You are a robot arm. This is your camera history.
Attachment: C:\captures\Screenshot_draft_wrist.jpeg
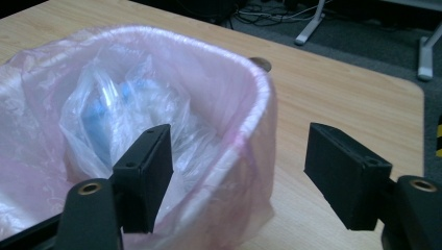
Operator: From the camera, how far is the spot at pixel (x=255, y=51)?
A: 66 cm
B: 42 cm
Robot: B
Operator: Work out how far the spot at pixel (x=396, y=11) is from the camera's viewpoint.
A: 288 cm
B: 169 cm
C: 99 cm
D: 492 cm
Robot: B
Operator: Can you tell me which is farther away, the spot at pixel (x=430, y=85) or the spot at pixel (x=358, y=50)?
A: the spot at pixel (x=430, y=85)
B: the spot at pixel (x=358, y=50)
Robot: B
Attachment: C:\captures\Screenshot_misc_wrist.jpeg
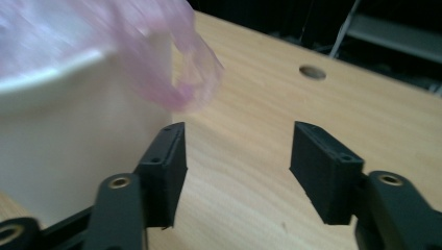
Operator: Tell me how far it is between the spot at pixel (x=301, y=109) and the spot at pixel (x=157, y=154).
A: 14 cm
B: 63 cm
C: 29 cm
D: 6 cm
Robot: C
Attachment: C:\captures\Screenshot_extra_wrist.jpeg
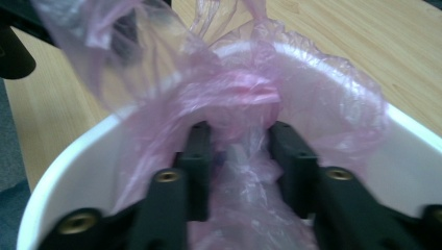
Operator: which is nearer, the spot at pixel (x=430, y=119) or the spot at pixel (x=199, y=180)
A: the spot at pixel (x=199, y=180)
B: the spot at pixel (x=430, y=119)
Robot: A
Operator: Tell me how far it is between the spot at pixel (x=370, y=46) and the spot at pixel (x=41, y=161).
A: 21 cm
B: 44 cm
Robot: B
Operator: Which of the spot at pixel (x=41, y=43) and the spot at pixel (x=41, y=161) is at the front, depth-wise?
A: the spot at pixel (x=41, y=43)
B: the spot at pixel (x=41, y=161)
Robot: B
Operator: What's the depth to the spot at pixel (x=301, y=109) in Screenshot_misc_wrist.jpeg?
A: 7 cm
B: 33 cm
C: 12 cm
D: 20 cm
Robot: B
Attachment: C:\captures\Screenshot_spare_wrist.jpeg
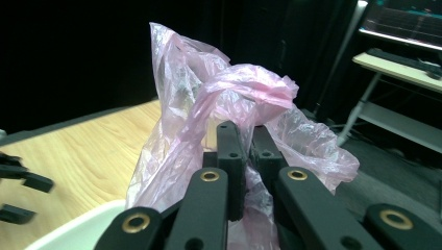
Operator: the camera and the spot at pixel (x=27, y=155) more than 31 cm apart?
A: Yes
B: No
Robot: A
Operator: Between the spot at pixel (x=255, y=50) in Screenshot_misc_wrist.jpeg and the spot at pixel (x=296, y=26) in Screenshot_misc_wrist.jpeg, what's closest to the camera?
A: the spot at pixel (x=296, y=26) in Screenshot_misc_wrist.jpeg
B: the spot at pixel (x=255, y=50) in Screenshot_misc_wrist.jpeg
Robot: B
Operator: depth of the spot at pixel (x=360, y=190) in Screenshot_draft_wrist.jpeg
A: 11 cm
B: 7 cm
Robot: B
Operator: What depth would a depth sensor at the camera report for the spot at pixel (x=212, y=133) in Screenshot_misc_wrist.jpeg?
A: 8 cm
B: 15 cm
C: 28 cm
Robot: C
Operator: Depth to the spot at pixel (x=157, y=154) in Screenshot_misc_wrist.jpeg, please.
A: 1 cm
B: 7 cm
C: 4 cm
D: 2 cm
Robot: B
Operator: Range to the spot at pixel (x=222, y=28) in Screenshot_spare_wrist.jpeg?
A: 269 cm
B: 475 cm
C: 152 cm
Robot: C
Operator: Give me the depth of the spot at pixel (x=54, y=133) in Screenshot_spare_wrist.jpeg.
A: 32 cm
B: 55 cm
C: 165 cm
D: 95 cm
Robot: B
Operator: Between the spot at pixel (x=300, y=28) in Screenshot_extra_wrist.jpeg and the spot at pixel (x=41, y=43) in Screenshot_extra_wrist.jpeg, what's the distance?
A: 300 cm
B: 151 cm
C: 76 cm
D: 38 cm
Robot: D
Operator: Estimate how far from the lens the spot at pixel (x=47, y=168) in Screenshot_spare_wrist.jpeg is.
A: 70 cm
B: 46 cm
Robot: B
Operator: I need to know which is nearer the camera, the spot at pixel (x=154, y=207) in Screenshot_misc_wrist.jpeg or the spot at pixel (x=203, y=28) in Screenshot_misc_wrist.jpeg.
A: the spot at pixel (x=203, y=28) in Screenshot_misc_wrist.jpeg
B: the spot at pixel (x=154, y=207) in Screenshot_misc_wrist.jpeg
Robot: B
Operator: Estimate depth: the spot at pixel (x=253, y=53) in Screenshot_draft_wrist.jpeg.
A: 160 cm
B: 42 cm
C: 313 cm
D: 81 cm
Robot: B
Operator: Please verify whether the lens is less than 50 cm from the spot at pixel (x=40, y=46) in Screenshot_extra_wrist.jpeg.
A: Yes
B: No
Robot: A
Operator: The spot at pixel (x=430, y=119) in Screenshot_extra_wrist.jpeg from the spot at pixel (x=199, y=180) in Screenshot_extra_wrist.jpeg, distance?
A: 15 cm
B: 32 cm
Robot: B
